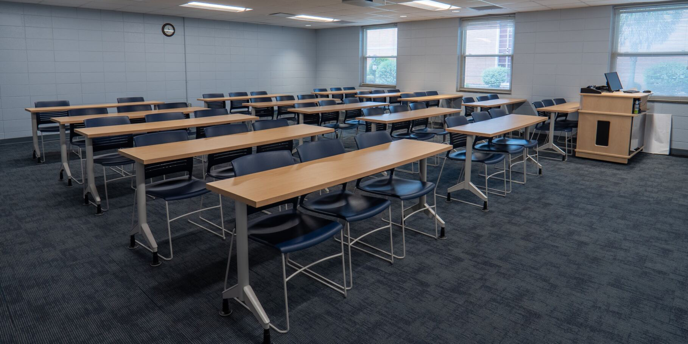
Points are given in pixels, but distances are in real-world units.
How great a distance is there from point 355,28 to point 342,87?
170cm

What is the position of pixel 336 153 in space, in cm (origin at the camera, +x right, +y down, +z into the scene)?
(-6, -15, 376)

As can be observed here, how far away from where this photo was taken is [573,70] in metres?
8.72

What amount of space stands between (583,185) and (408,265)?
3.43 m

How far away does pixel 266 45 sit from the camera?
487 inches

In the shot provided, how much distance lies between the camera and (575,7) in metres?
8.38

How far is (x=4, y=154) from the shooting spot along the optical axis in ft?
24.2

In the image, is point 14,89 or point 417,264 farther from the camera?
point 14,89

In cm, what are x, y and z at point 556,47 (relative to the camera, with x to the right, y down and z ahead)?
(425, -249, 889)

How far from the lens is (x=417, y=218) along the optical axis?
4.35 metres

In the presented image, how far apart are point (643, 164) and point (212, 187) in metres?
6.84

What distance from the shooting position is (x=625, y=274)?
10.6 ft

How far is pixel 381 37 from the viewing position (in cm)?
1237

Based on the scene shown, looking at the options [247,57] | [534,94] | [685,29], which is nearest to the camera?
[685,29]

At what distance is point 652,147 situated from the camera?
25.1 feet

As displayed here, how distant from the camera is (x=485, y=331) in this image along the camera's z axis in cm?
253

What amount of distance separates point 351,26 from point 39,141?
8.11 metres

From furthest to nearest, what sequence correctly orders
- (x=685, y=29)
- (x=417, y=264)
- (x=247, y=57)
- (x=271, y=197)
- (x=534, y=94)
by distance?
(x=247, y=57) → (x=534, y=94) → (x=685, y=29) → (x=417, y=264) → (x=271, y=197)

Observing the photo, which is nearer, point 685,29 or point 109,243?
point 109,243

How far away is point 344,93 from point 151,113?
608 cm

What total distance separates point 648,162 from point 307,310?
6.60 m

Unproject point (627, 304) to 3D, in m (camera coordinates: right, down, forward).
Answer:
(1.80, 0.84, 2.81)

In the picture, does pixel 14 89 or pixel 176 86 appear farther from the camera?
pixel 176 86
